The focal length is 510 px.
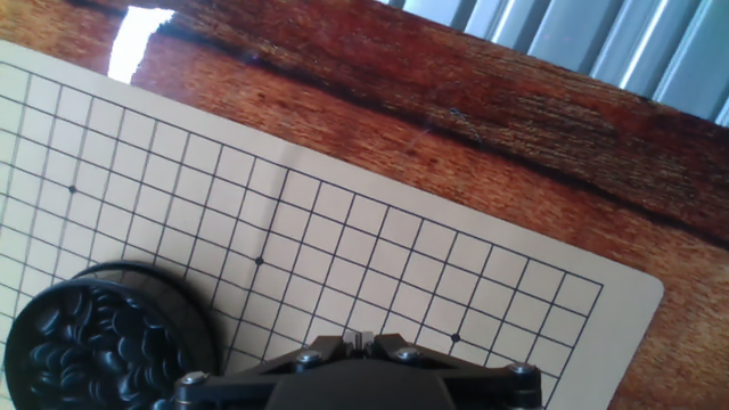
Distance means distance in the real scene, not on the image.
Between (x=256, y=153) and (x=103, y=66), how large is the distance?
0.388 ft

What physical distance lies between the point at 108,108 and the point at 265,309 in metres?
0.17

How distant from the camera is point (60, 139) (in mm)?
357

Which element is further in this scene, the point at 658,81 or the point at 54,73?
the point at 54,73

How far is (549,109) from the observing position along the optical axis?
31.2cm

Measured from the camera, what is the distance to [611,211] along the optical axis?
31.7cm

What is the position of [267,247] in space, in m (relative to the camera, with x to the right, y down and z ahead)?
(-0.069, 0.032, 0.349)

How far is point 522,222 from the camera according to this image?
32.5 centimetres

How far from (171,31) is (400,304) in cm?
23.3

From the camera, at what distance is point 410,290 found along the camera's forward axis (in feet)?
1.12

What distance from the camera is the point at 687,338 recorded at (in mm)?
323

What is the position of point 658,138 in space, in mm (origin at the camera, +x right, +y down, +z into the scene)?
(172, -37, 306)

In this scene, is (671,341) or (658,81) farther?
(671,341)

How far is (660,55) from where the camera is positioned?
0.984 feet

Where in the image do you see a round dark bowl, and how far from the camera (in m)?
(97, 341), 0.329 m

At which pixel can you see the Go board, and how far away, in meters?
[342,216], 0.339 meters

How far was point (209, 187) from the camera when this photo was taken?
348 millimetres

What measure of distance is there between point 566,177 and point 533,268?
6.1cm

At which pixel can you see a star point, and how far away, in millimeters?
(456,337), 342 millimeters

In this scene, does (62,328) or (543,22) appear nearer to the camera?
(543,22)
